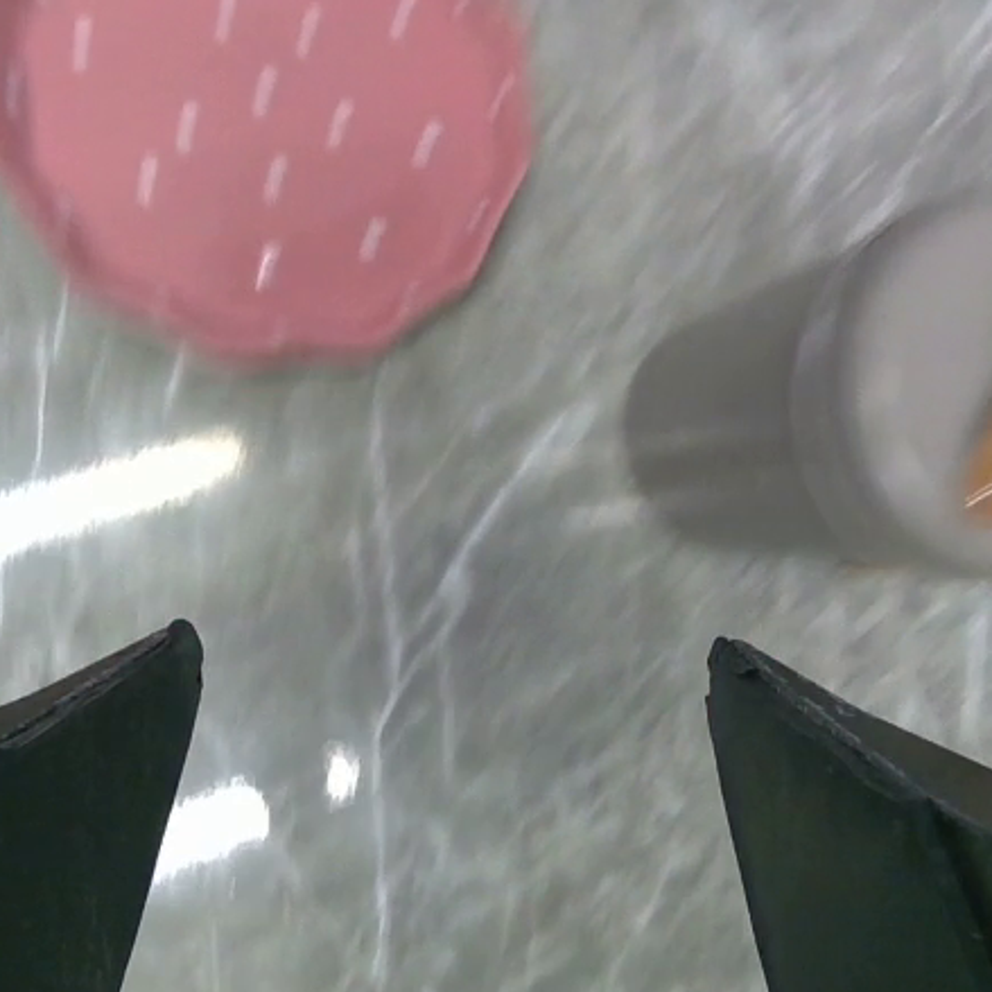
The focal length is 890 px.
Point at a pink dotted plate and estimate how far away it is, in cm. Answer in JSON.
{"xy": [272, 175], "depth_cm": 33.0}
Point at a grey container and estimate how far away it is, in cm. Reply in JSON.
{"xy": [814, 416], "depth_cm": 23.5}
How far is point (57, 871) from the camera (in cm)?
10.1
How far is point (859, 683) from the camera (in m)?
0.407
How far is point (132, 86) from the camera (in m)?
0.317
